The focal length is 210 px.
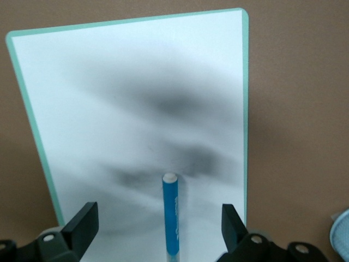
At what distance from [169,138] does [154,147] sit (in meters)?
0.02

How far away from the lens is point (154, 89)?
205 millimetres

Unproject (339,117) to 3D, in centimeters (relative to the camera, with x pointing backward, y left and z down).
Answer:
(-20.8, -16.3, -1.4)

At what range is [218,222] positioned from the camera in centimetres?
24.5

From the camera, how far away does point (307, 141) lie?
21.6cm

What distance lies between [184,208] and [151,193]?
42 mm

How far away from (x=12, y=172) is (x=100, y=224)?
0.381 ft

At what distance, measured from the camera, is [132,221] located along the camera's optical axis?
0.25 meters

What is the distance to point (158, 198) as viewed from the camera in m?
0.24

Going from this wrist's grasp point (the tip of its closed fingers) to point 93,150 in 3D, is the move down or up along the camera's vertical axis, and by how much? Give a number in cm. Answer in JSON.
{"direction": "up", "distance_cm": 4.0}

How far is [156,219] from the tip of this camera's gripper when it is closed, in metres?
0.09

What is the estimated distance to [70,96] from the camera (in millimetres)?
210

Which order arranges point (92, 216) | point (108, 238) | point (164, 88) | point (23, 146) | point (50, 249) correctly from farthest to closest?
point (108, 238)
point (23, 146)
point (164, 88)
point (92, 216)
point (50, 249)

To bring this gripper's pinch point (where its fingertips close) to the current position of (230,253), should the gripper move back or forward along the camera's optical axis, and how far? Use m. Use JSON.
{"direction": "back", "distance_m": 0.074}

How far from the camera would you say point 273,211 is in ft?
0.79

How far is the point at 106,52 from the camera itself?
0.647 ft

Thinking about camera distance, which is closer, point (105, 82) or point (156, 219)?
point (105, 82)

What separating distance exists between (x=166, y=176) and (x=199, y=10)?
0.16m

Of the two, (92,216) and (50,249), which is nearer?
(50,249)

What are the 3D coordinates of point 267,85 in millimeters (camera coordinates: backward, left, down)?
(-202, -89, -44)

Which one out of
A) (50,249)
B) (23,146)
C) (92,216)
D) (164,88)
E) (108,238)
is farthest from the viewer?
(108,238)

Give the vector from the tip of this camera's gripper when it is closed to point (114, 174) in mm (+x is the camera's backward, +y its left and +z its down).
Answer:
(-68, 57, -13)

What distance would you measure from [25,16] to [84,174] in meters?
0.16

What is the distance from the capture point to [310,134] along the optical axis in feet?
0.70

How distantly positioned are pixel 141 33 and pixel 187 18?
0.04 meters

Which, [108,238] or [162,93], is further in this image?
[108,238]

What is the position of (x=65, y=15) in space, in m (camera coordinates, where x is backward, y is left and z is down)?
(-0.191, 0.101, -0.106)
